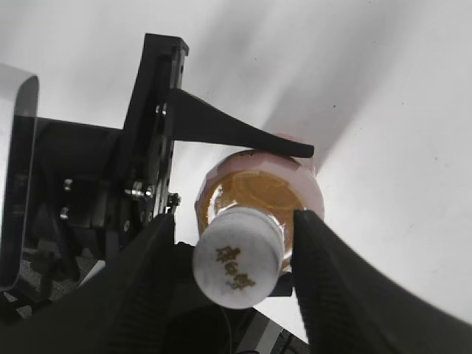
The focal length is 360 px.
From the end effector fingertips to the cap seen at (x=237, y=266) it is 0.9 centimetres.
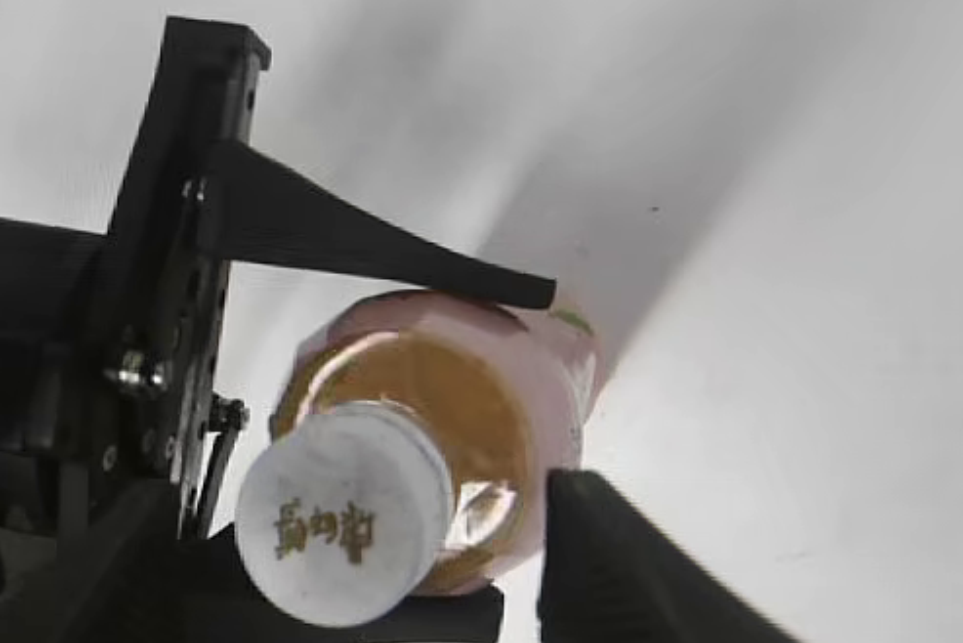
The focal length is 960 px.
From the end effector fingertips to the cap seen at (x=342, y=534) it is 1.5 centimetres.
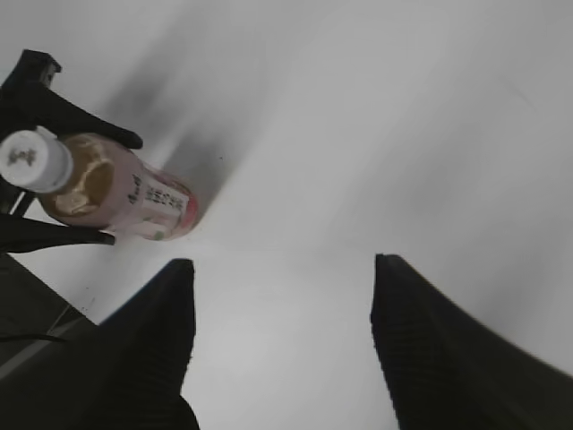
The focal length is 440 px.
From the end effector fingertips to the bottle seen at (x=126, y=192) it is 19.5 centimetres.
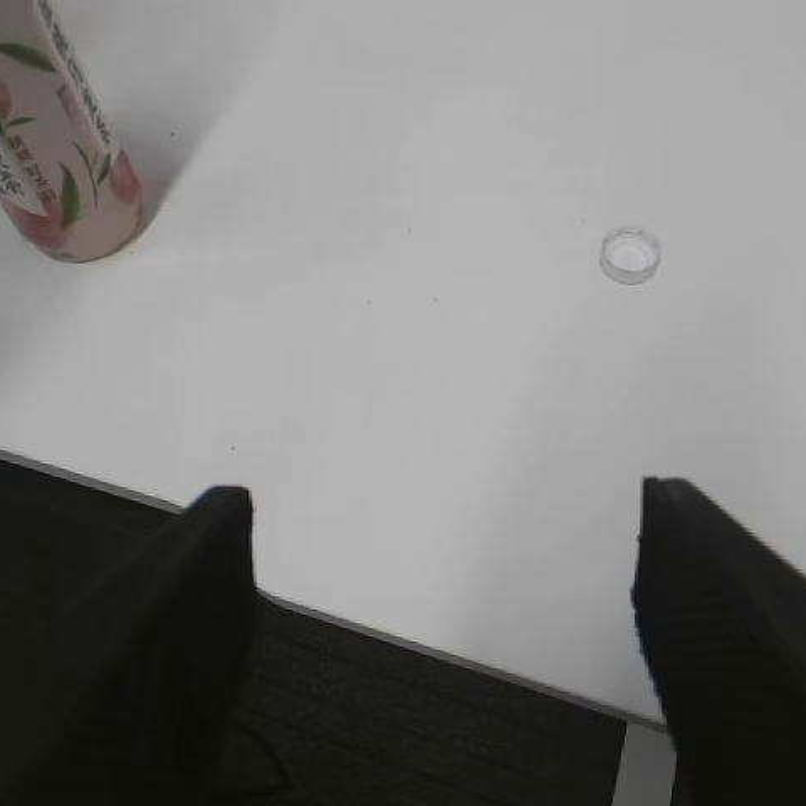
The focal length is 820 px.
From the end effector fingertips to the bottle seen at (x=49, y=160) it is 33.4 centimetres.
